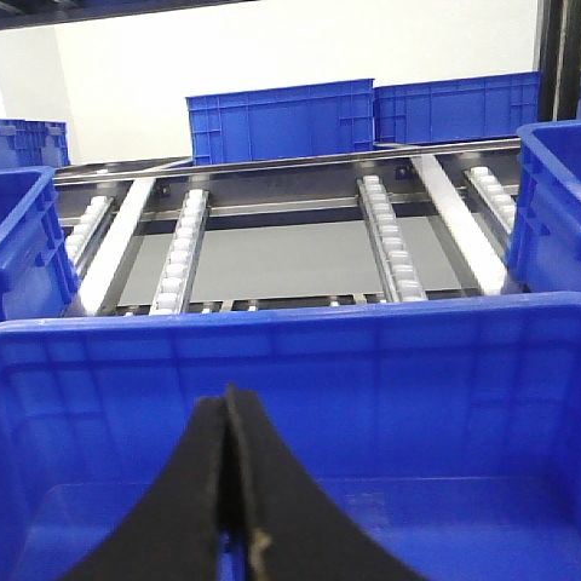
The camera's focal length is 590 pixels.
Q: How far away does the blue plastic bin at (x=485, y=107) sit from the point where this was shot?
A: 67.9 in
